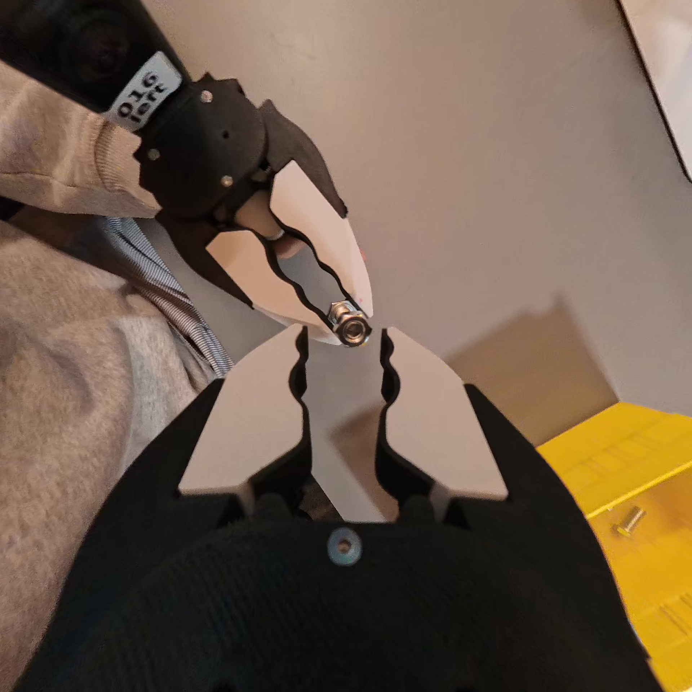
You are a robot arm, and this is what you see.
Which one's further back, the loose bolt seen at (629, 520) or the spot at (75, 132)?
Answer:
The loose bolt seen at (629, 520), I'd say.
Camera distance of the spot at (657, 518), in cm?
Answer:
Roughly 34.3 cm from the viewpoint.
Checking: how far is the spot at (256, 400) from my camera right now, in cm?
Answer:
About 8.6 cm.
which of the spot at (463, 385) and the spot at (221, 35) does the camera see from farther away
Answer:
Looks like the spot at (221, 35).
